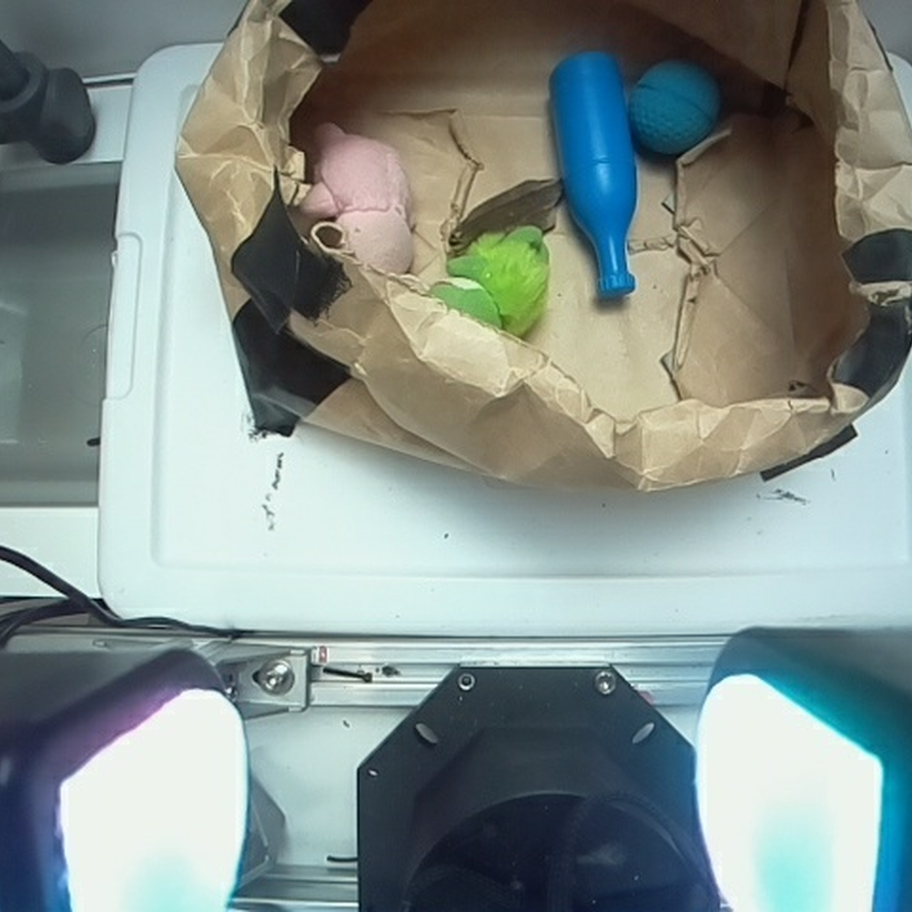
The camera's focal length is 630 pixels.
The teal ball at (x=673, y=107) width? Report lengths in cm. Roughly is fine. 4 cm
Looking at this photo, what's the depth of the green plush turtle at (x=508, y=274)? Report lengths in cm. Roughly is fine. 26 cm
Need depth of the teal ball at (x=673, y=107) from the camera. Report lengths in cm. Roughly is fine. 27 cm
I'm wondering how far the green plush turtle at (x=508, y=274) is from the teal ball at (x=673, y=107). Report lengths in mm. 108 mm
